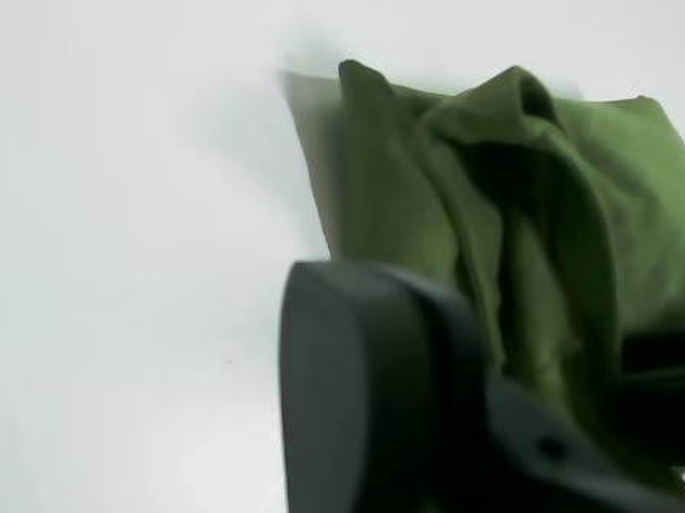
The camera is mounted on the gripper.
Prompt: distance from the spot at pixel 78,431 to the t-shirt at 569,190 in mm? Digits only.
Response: 239

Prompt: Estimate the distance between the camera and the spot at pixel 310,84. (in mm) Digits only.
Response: 335

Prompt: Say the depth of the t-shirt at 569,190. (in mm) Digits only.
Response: 381

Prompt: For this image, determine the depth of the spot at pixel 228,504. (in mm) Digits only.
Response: 247

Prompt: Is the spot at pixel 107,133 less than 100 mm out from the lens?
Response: No.

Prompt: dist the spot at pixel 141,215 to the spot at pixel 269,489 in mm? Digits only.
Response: 95

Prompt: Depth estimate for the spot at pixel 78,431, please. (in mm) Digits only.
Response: 219

